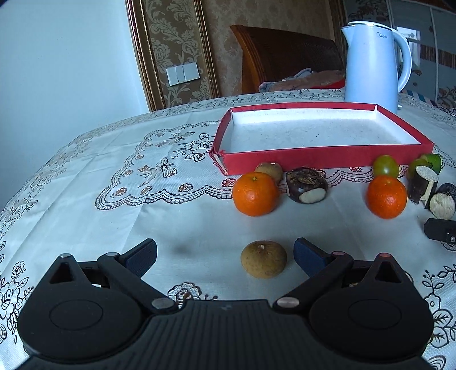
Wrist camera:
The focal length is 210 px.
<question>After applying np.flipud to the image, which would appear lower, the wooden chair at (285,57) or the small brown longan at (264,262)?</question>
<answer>The wooden chair.</answer>
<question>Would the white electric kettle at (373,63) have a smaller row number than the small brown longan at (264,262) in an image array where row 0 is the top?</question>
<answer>Yes.</answer>
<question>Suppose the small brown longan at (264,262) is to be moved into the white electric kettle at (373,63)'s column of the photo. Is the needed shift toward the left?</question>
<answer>No.</answer>
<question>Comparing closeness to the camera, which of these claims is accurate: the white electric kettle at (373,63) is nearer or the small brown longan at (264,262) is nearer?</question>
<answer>The small brown longan is nearer.</answer>
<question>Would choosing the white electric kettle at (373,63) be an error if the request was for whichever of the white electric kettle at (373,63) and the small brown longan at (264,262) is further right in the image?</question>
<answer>No.</answer>
